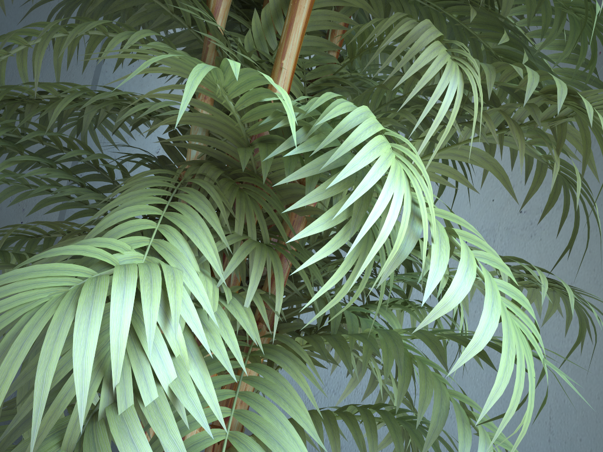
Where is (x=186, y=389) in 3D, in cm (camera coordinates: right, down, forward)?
(-7, 10, 32)

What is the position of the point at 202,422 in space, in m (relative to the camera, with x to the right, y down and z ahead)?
(-0.06, 0.12, 0.31)

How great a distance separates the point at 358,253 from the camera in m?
0.42

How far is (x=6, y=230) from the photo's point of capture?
0.58 m

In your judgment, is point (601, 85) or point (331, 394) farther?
point (331, 394)

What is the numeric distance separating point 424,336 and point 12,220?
7.55 feet

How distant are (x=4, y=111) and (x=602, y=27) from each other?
2.38 ft

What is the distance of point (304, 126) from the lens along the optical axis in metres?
0.44

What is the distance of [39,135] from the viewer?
0.62 metres

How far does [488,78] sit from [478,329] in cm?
27

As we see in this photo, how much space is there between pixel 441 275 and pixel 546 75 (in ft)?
0.86

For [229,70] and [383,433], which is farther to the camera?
[383,433]

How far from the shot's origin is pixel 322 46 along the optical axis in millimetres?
672

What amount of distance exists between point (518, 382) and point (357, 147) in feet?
0.88

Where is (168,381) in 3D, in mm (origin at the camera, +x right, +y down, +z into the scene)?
(-81, 95, 318)

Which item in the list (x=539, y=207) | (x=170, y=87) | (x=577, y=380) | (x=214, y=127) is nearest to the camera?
(x=170, y=87)

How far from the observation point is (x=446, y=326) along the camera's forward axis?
1.54 m

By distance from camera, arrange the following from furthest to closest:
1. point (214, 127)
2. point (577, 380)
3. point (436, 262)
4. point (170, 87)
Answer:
1. point (577, 380)
2. point (214, 127)
3. point (170, 87)
4. point (436, 262)

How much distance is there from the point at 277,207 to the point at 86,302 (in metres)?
0.25

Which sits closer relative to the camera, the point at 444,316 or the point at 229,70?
the point at 229,70

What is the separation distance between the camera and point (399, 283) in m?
1.61

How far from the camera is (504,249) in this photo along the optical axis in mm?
1514

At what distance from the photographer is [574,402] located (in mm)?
1391
